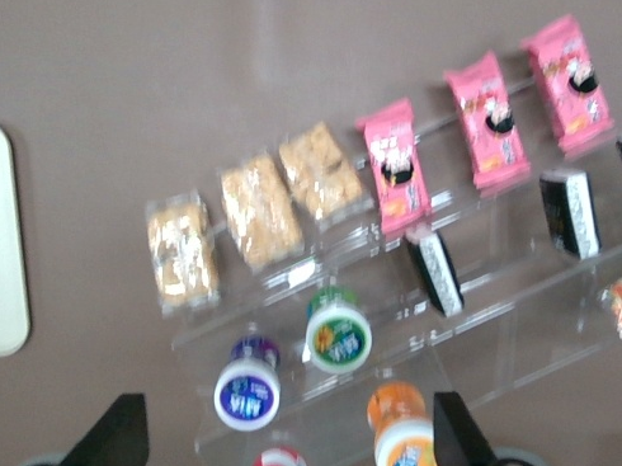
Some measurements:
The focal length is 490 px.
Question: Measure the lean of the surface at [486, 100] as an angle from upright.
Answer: 84 deg

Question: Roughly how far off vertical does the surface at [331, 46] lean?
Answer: 90 deg

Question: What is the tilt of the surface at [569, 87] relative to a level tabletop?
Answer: 4 deg

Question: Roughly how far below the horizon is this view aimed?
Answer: 82 deg

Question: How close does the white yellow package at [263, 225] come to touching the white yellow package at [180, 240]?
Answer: 1.8 cm

